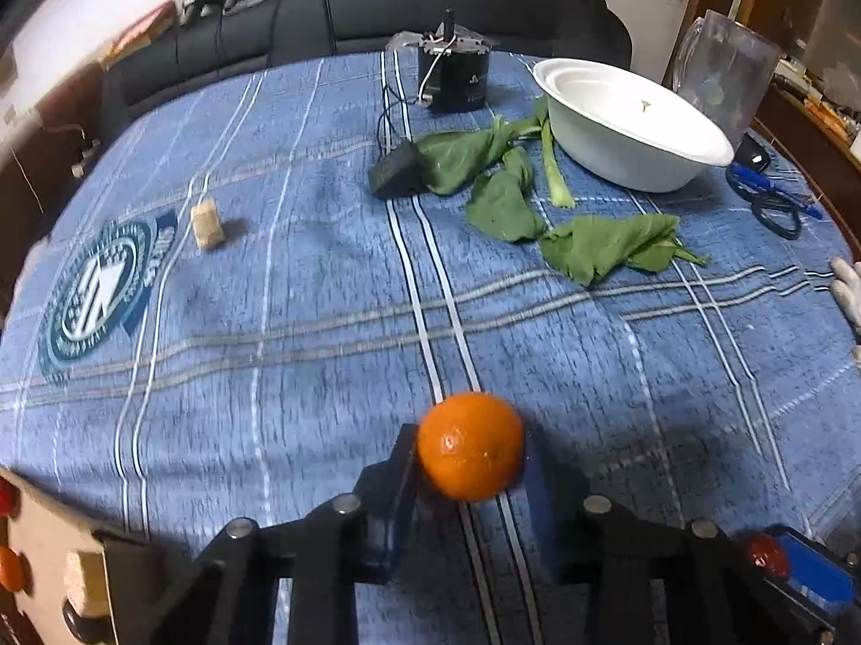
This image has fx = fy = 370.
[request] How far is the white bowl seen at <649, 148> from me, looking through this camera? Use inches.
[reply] 6 inches.
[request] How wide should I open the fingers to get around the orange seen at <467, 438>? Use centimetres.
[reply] 3 centimetres.
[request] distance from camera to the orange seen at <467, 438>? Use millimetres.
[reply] 100 millimetres.
